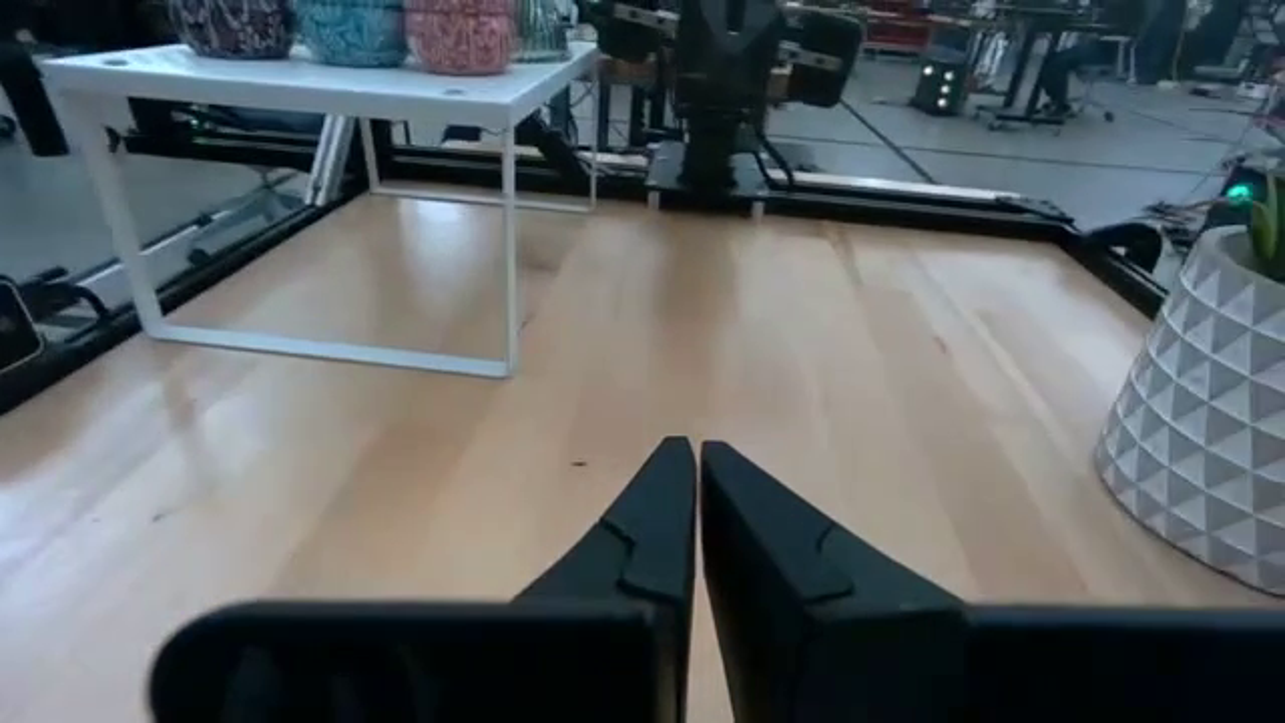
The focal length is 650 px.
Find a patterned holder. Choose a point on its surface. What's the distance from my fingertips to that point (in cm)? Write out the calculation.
Where the fingertips would meet: pixel (703, 470), depth: about 10.9 cm
Patterned holder: pixel (462, 43), depth: about 35.2 cm
Forward = object depth - fingertip depth = 35.2 - 10.9 = 24.3 cm
Right of the fingertips: about -10.7 cm
Down from the fingertips: about -19.0 cm
Distance = sqrt(forward^2 + right^2 + down^2) = sqrt(24.3^2 + (-10.7)^2 + (-19.0)^2) = 32.6 cm
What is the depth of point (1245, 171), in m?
2.861
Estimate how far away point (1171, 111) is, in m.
4.585
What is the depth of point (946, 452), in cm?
34.6
